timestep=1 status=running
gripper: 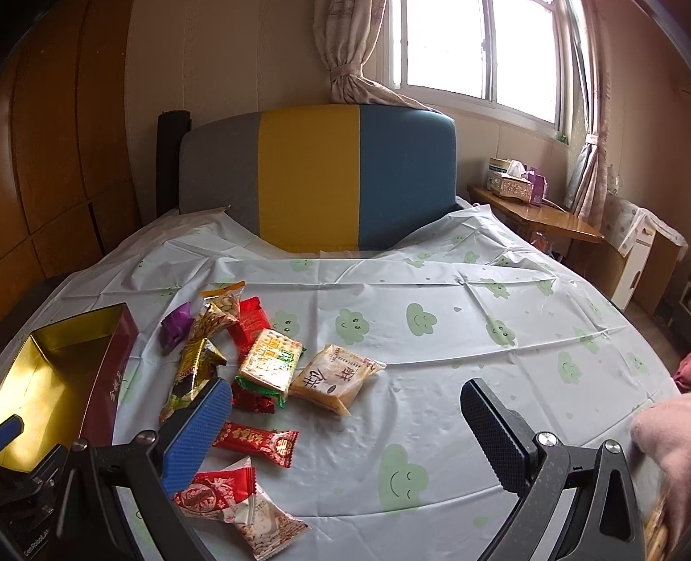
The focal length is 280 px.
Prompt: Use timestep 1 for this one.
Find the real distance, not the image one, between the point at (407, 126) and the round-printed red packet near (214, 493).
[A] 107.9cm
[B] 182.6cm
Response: [A]

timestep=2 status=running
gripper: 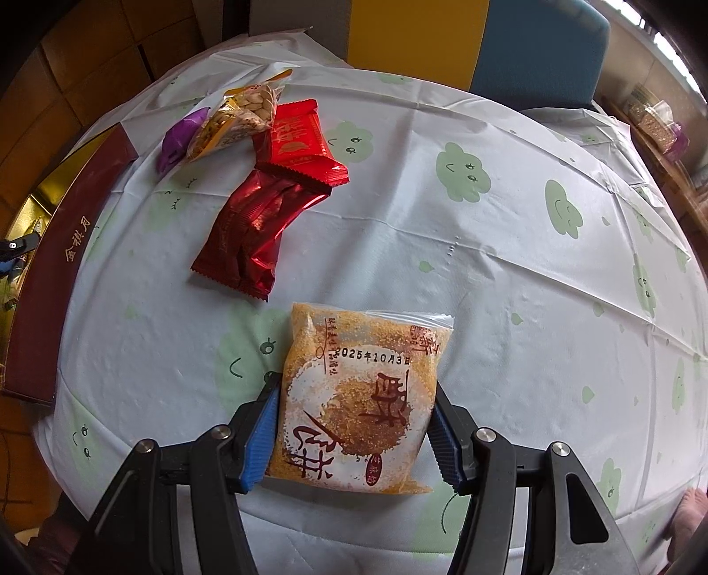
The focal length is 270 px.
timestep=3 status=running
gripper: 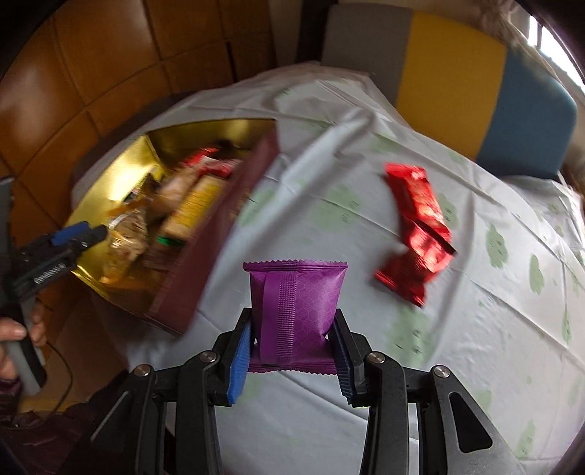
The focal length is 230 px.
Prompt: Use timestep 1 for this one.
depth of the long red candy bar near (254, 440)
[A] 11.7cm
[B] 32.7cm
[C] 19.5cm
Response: [C]

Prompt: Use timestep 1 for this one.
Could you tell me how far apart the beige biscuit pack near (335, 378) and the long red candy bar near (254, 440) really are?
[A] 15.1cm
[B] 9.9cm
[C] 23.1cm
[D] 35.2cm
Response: [B]

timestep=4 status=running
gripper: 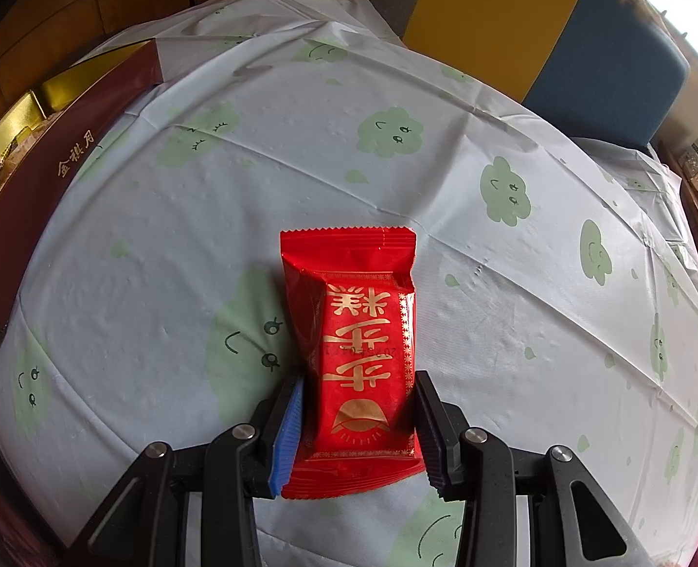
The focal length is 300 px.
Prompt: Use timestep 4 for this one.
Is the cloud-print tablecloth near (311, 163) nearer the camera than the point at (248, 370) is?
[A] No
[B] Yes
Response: [A]

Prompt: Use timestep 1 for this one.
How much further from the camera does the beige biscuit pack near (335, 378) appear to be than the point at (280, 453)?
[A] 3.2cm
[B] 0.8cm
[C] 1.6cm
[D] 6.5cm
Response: [D]

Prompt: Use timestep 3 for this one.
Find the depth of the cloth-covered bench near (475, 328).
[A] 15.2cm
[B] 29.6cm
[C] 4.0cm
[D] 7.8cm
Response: [A]

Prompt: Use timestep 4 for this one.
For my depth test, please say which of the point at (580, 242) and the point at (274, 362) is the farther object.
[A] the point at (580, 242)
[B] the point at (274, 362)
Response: [A]

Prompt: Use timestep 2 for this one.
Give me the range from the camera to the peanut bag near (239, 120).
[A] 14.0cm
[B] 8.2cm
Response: [A]

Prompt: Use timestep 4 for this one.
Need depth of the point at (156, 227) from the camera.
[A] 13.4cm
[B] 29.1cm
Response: [A]

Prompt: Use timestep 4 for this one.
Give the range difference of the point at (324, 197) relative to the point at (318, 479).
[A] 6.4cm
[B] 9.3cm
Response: [A]

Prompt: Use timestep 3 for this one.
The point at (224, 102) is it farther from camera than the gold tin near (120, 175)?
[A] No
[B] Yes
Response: [B]

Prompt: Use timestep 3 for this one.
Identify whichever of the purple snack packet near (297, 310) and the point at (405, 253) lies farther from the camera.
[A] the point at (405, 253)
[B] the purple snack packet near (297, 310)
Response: [A]

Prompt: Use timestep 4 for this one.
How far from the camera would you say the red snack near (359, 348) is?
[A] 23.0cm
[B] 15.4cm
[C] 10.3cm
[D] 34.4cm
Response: [C]

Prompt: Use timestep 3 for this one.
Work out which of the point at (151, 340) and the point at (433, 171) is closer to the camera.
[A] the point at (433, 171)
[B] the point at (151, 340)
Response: [B]

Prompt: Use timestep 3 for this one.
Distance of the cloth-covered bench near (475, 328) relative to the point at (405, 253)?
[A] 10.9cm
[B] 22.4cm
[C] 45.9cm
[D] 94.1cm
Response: [A]

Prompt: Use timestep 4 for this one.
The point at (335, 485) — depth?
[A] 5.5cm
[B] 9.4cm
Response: [B]

